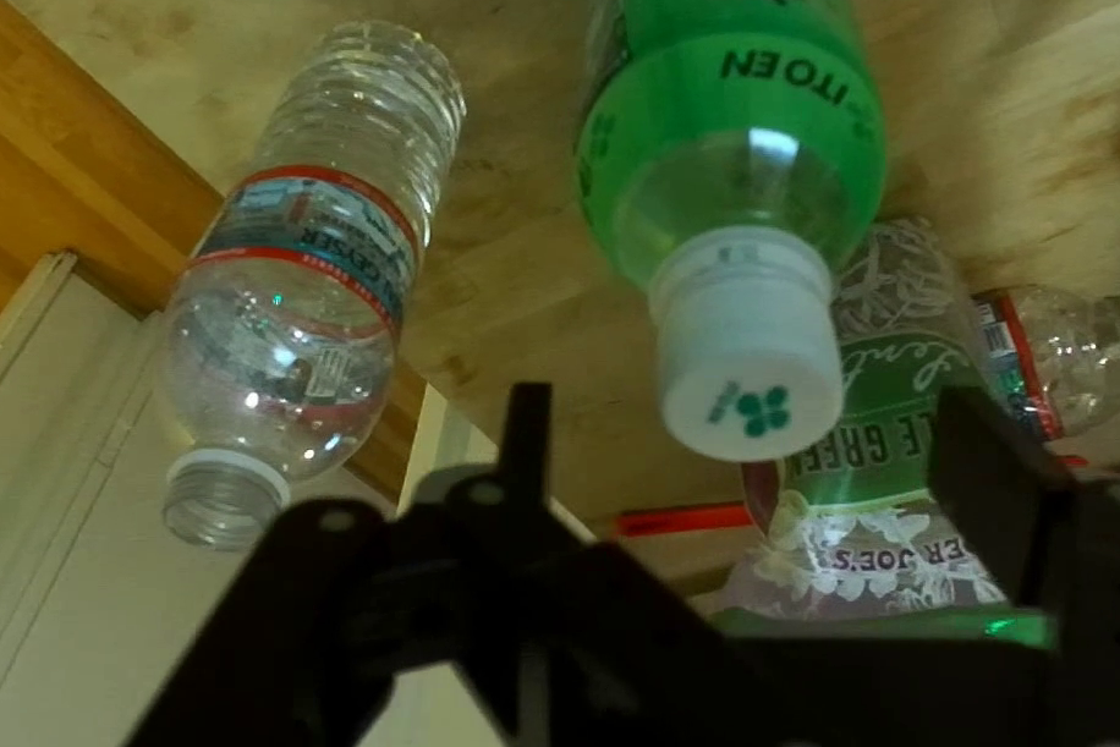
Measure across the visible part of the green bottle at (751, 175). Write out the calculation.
Actual size ≈ 6.0 cm
Endpoints: (577, 175), (884, 175)
Size in pixels = 884 − 577 = 307 px
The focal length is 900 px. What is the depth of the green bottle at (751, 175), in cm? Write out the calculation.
Depth = focal length × actual size ÷ size in pixels = 900 × 6.0 ÷ 307 = 17.6 cm
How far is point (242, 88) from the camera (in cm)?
35.0
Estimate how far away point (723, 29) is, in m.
0.169
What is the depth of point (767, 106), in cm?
16.1
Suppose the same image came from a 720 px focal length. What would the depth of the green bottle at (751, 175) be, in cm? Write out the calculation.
Depth = focal length × actual size ÷ size in pixels = 720 × 6.0 ÷ 307 = 14.1 cm
